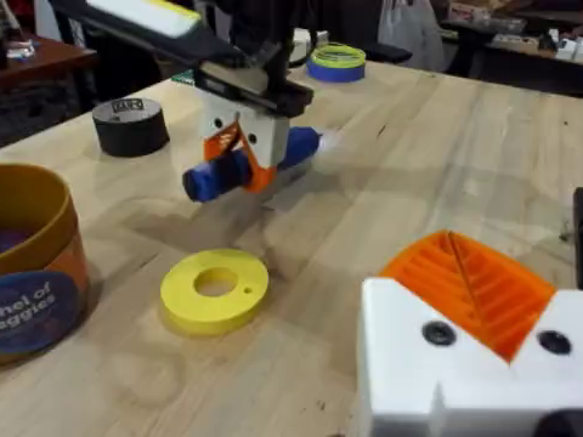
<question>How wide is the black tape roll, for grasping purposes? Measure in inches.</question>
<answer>~3.2 inches</answer>
